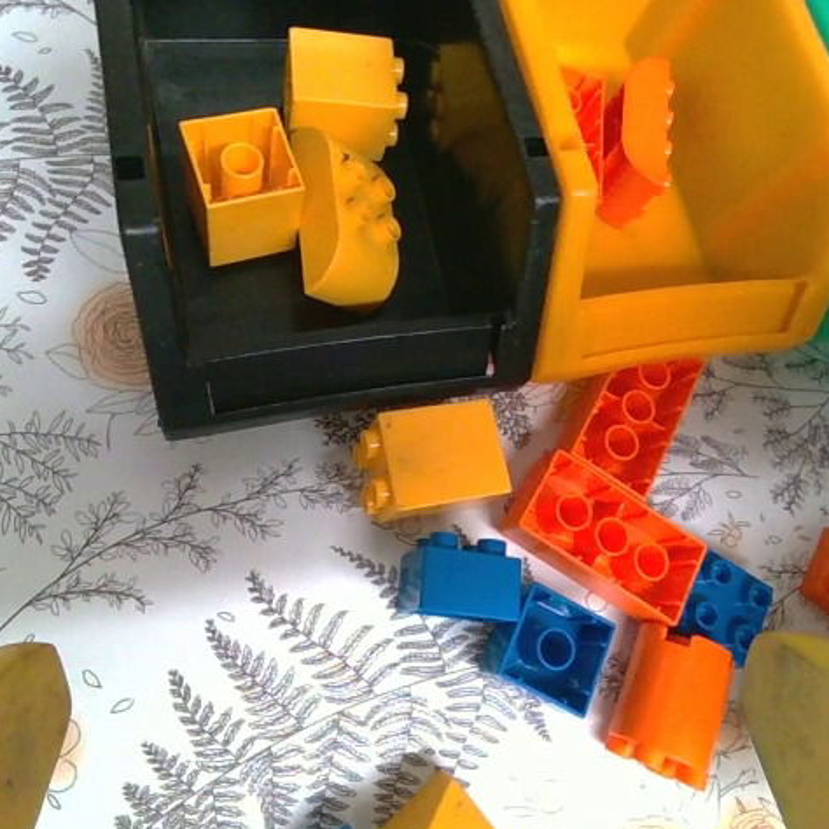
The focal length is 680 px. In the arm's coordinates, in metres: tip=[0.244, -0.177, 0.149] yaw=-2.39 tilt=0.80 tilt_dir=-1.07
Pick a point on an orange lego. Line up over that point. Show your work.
Orange lego: at (670, 709)
Going straight down, the gripper lands at: (300, 658)
Error right in the image ≈ 0.112 m
Error up in the image ≈ -0.017 m
Image right, in the arm's axes = (cos(yaw), sin(yaw)) = (cos(-2.39), sin(-2.39)) = (-0.731, -0.683)
Image up, in the arm's axes = (-sin(yaw), cos(yaw)) = (0.683, -0.731)
Move = error right × image right + error up × image up = 0.112 × (-0.731, -0.683) + (-0.017) × (0.683, -0.731) = (-0.093, -0.064) m
Goal = tip + move = (0.244, -0.177) + (-0.093, -0.064) = (0.151, -0.241) m
Distance to move = √((-0.093)² + (-0.064)²) = 0.113 m
Lined up before moving (within 0.02 m)? 0.113 ≥ 0.02, so no
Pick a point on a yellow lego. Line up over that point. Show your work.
Yellow lego: at (429, 459)
Going straight down, the gripper lands at: (300, 658)
Error right in the image ≈ 0.035 m
Error up in the image ≈ 0.058 m
Image right, in the arm's axes = (cos(yaw), sin(yaw)) = (cos(-2.39), sin(-2.39)) = (-0.731, -0.683)
Image up, in the arm's axes = (-sin(yaw), cos(yaw)) = (0.683, -0.731)
Move = error right × image right + error up × image up = 0.035 × (-0.731, -0.683) + 0.058 × (0.683, -0.731) = (0.014, -0.066) m
Goal = tip + move = (0.244, -0.177) + (0.014, -0.066) = (0.258, -0.243) m
Distance to move = √(0.014² + (-0.066)²) = 0.067 m
Lined up before moving (within 0.02 m)? 0.067 ≥ 0.02, so no
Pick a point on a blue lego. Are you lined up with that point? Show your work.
Blue lego: at (553, 651)
Going straight down, the gripper lands at: (300, 658)
Error right in the image ≈ 0.080 m
Error up in the image ≈ 0.001 m
Image right, in the arm's axes = (cos(yaw), sin(yaw)) = (cos(-2.39), sin(-2.39)) = (-0.731, -0.683)
Image up, in the arm's axes = (-sin(yaw), cos(yaw)) = (0.683, -0.731)
Move = error right × image right + error up × image up = 0.080 × (-0.731, -0.683) + 0.001 × (0.683, -0.731) = (-0.058, -0.055) m
Goal = tip + move = (0.244, -0.177) + (-0.058, -0.055) = (0.186, -0.232) m
Distance to move = √((-0.058)² + (-0.055)²) = 0.080 m
Lined up (within 0.02 m)? 0.080 ≥ 0.02, so no
